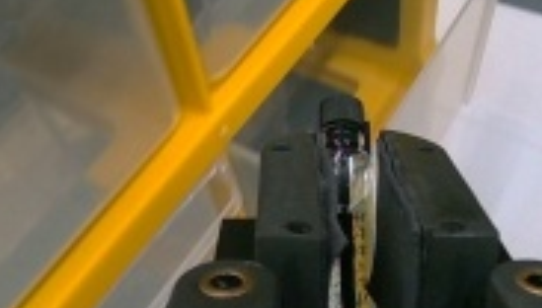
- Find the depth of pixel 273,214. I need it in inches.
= 3.3
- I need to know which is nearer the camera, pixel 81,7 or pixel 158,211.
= pixel 81,7
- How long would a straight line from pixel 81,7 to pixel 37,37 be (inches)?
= 0.4
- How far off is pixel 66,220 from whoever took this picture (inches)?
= 5.3
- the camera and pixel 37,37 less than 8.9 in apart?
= yes
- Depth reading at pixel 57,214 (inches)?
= 5.2
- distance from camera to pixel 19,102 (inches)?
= 4.5
